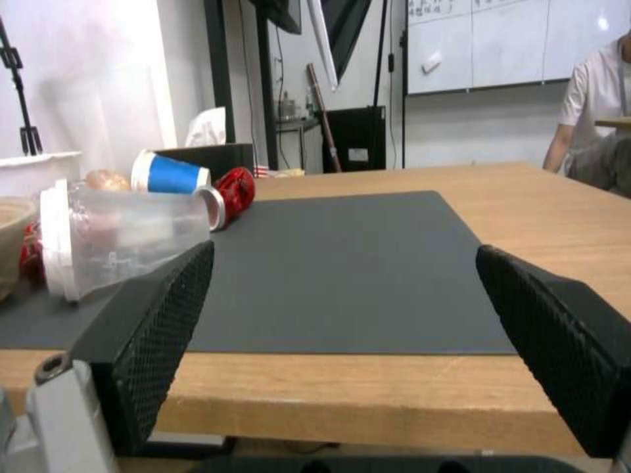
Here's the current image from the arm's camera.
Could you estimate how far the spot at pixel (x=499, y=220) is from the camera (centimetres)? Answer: 38.6 centimetres
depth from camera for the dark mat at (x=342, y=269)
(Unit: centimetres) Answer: 30.7 centimetres
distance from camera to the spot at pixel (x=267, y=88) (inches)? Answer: 54.6 inches
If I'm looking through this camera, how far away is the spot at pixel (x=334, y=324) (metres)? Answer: 0.230 metres
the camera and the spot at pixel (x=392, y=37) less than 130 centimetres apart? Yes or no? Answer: no
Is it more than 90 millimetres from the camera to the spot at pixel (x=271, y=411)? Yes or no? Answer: yes
